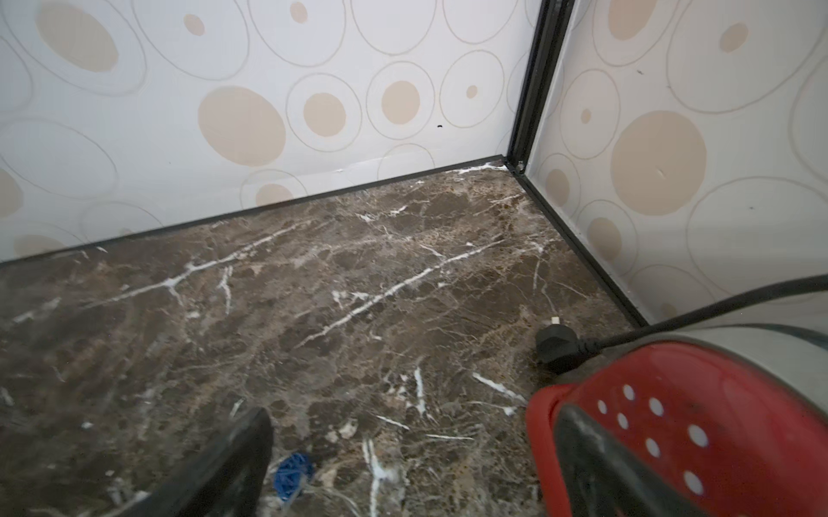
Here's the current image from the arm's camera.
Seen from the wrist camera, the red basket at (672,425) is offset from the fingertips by 10 cm right.
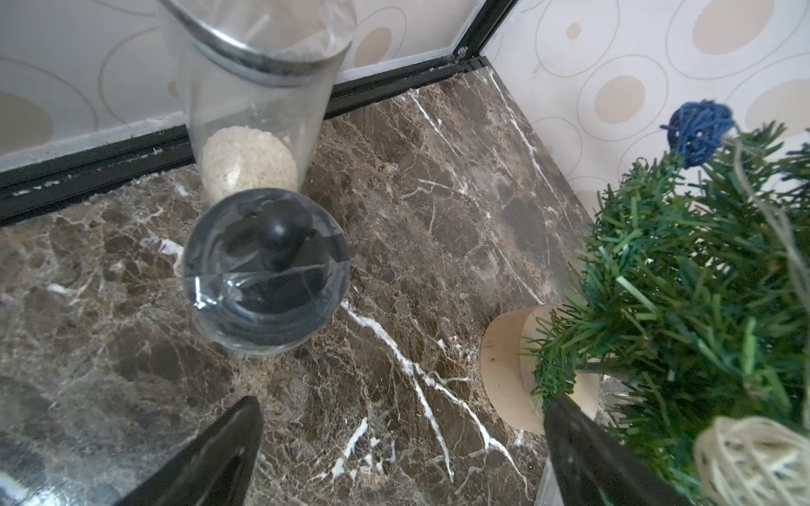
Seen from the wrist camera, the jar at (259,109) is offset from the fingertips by 6 cm left.
